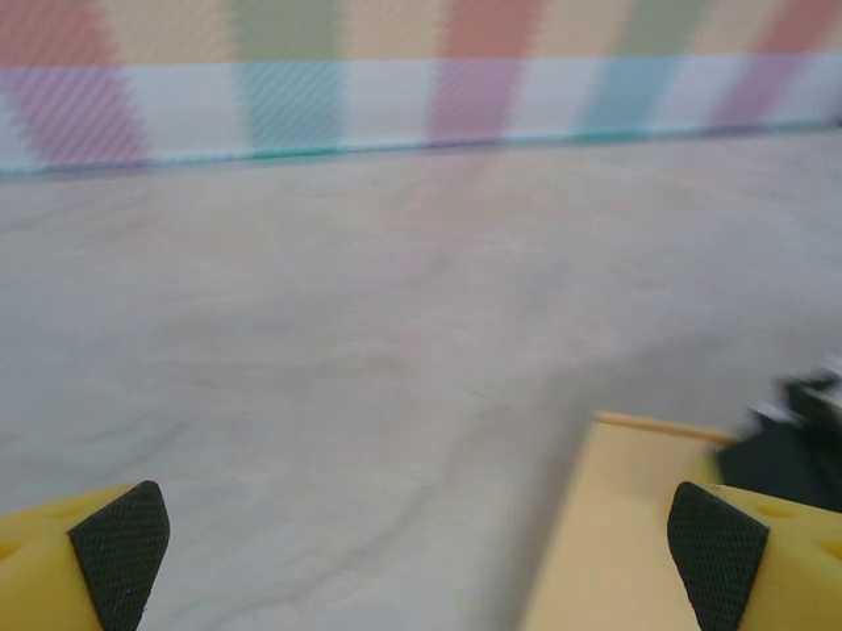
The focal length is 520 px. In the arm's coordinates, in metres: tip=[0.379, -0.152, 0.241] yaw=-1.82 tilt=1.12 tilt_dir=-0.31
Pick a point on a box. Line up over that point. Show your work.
Box: pixel (619, 527)
Spot straight below the gripper: below the picture
Gap right in the picture ≈ 0.152 m
Gap up in the picture ≈ 0.059 m
Picture right, in the arm's axes = (cos(yaw), sin(yaw)) = (cos(-1.82), sin(-1.82)) = (-0.247, -0.969)
Picture up, in the arm's axes = (-sin(yaw), cos(yaw)) = (0.969, -0.247)
Move = gap right * picture right + gap up * picture up = 0.152 * (-0.247, -0.969) + 0.059 * (0.969, -0.247) = (0.020, -0.162) m
Goal = tip + move = (0.379, -0.152) + (0.020, -0.162) = (0.399, -0.314) m
Length of the move = sqrt(0.020^2 + (-0.162)^2) = 0.163 m
Lined up before moving (within 0.02 m)? 0.163 >= 0.02, so no
